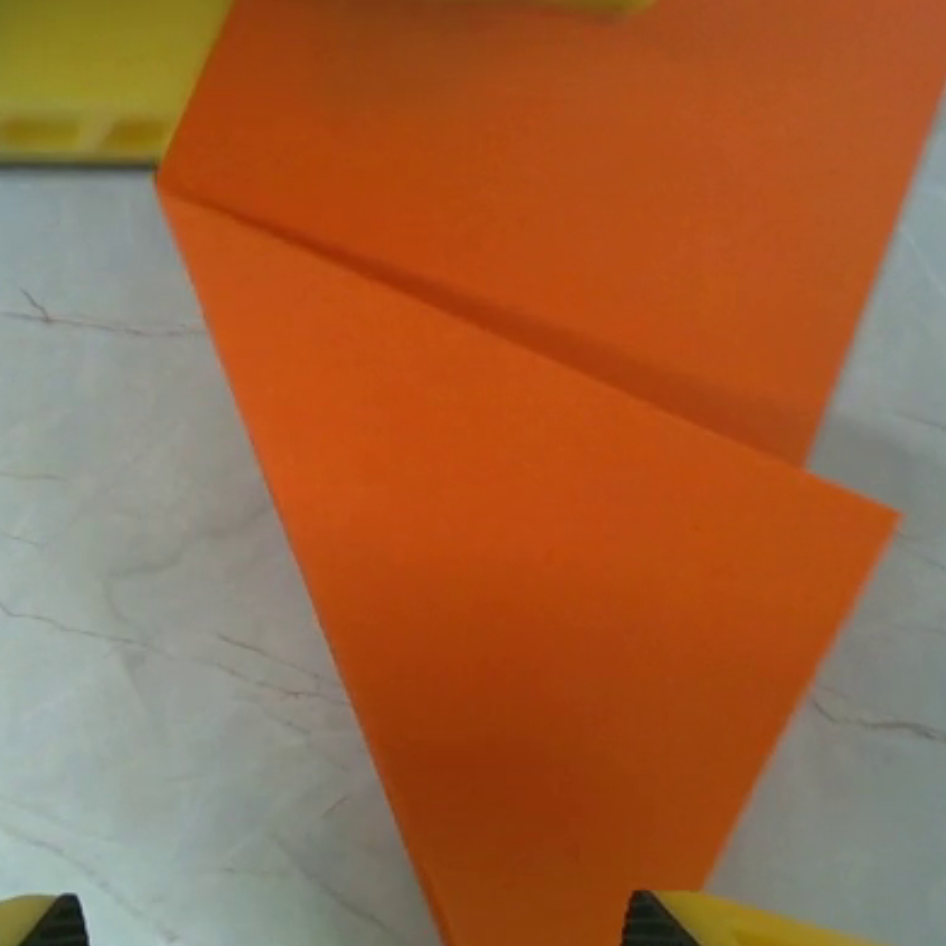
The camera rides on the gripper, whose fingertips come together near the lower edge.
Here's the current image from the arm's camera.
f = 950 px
Should the hand be moved left or right to match up with the point @ <569, 797>?
right

